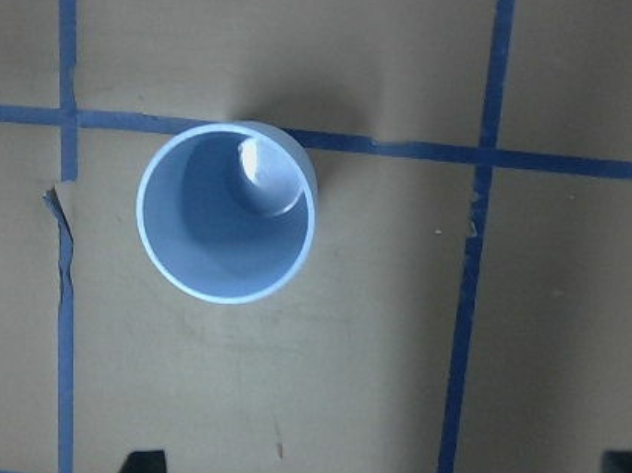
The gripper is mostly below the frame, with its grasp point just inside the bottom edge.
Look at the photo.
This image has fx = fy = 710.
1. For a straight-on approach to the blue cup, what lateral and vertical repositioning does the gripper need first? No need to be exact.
7 cm to the left; 4 cm up.
